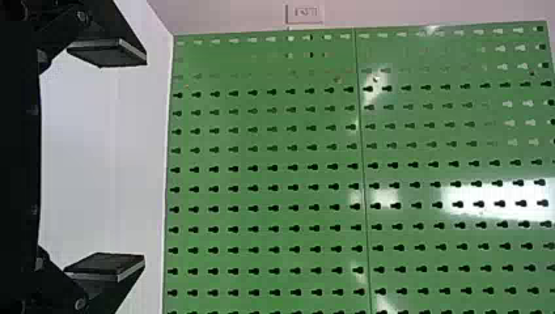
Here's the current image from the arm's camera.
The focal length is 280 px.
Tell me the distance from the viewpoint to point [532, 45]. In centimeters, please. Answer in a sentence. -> Point [532, 45] appears at a camera distance of 67.7 cm.
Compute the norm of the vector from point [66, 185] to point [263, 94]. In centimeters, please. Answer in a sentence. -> A straight line from point [66, 185] to point [263, 94] would be 44.1 cm long.
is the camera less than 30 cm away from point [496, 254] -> No
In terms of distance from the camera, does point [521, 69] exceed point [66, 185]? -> Yes
